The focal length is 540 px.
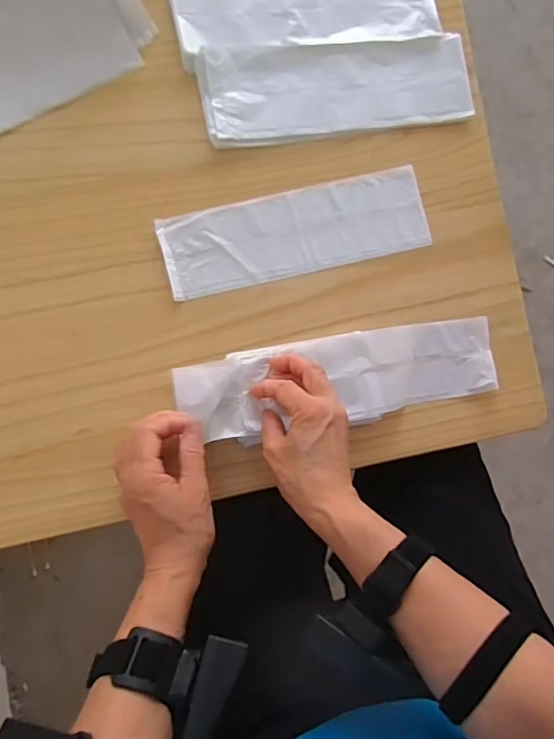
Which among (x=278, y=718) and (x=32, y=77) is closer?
(x=278, y=718)

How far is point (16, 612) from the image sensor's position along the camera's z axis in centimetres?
91.1

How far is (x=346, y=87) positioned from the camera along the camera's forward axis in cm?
50.7

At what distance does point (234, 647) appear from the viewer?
0.37 metres

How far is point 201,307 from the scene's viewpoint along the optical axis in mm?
490

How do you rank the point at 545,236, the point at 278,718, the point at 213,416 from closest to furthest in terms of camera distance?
1. the point at 278,718
2. the point at 213,416
3. the point at 545,236

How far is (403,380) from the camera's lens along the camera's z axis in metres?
0.48

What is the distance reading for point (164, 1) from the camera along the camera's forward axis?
50.2 centimetres

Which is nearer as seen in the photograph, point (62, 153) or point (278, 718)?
point (278, 718)

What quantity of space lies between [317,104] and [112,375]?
309 millimetres

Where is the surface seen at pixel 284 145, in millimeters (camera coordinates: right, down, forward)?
(9, -206, 499)

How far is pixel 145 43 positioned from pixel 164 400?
0.32 meters

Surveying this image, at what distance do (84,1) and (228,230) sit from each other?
8.53 inches

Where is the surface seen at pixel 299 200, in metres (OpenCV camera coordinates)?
(0.022, -0.156, 0.498)

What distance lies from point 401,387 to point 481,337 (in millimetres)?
94

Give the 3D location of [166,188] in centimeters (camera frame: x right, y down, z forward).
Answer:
(-9.7, -16.1, 49.2)

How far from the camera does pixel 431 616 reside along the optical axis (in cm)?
33.1

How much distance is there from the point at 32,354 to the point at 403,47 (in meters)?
0.44

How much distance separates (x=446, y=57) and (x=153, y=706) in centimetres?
59.0

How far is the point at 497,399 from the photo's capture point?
49.2 centimetres

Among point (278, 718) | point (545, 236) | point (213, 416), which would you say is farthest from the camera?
point (545, 236)

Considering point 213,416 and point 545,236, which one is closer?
point 213,416

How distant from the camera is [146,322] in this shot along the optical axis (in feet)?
1.58
